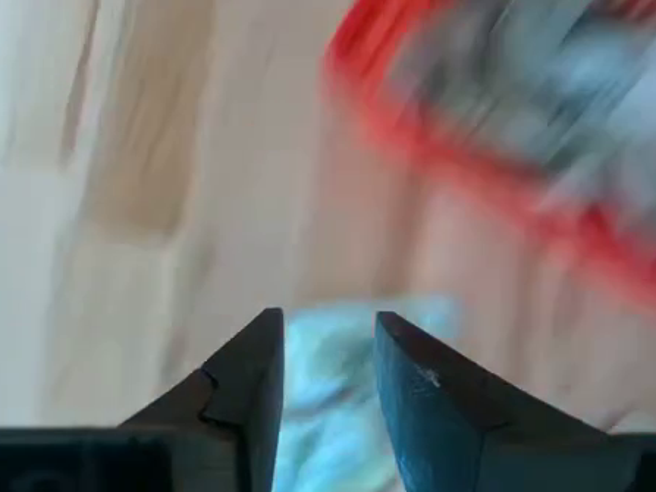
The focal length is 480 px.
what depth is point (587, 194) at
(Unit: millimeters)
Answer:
168 mm
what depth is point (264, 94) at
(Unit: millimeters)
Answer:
174 mm
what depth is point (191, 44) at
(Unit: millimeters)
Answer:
173 mm
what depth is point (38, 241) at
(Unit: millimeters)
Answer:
165 mm
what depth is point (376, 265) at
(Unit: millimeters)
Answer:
173 mm
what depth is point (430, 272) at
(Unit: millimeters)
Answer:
174 mm
